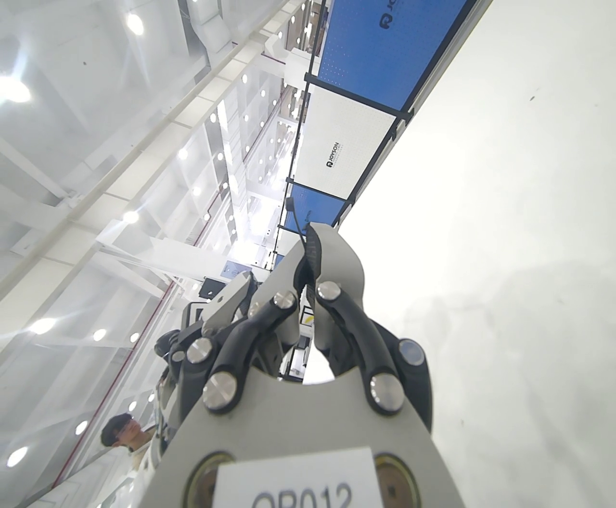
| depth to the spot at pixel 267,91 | 8833 millimeters |
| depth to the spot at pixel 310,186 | 3182 millimeters |
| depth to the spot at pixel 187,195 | 7595 millimeters |
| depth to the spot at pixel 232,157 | 8352 millimeters |
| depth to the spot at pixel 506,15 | 232 millimeters |
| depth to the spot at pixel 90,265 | 5683 millimeters |
